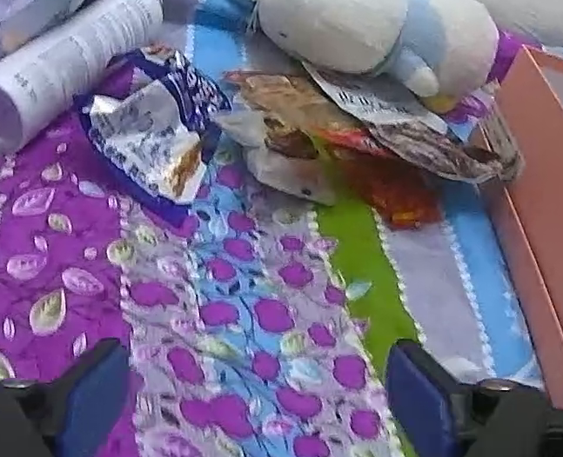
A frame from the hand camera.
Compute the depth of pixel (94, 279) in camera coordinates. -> Pixel (94, 279) sits about 0.358 m away.
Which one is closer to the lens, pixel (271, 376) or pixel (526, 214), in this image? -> That would be pixel (271, 376).
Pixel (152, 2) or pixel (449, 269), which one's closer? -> Pretty sure it's pixel (449, 269).
